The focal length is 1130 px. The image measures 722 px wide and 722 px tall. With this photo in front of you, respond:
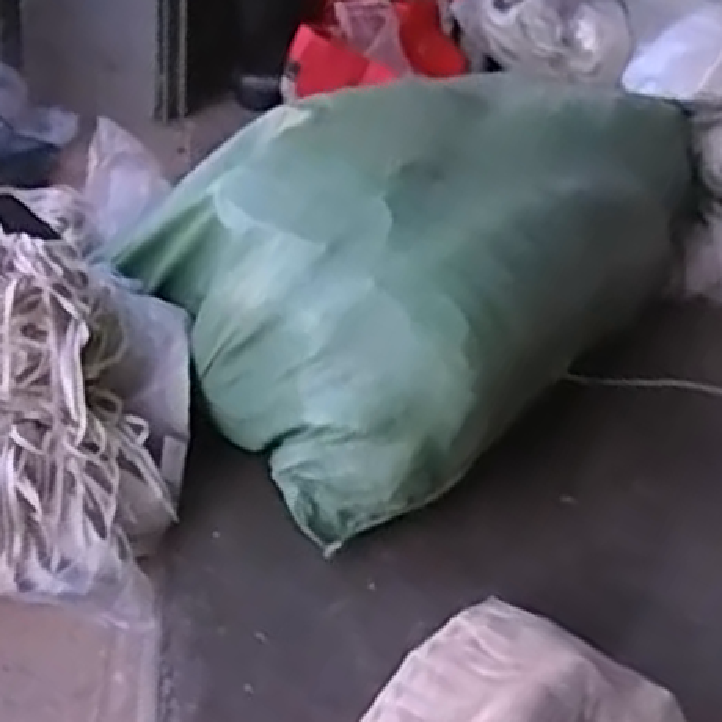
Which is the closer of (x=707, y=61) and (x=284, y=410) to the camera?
(x=284, y=410)

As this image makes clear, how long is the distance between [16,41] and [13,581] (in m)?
1.742

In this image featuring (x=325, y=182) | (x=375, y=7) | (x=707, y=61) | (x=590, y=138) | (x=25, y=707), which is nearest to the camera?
(x=25, y=707)

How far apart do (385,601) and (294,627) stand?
123mm

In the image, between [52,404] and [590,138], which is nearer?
[52,404]

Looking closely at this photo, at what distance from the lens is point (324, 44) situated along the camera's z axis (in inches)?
97.94

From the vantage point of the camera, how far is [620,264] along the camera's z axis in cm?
168.0

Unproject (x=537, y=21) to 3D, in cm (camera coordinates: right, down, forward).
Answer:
(32.7, -63.2, 222.2)

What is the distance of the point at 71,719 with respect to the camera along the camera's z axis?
3.743 feet

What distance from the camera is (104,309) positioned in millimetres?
1474

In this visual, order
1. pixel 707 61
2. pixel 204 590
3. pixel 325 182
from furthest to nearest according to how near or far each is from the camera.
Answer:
1. pixel 707 61
2. pixel 325 182
3. pixel 204 590

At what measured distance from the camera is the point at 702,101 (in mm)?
1885

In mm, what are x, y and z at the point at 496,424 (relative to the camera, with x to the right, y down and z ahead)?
(169, 81, 1437)

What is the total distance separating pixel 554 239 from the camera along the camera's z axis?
145.2cm

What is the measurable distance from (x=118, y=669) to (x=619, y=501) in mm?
703

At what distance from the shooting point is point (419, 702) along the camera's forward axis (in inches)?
39.58

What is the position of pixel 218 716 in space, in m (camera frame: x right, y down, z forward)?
(-0.145, 0.363, 1.127)

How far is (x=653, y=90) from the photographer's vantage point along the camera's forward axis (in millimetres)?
1987

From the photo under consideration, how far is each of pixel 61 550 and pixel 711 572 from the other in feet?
2.633

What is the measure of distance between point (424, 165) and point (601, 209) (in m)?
0.239

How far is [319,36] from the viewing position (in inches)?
98.00

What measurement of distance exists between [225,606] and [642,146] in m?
1.070

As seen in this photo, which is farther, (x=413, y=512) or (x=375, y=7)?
(x=375, y=7)
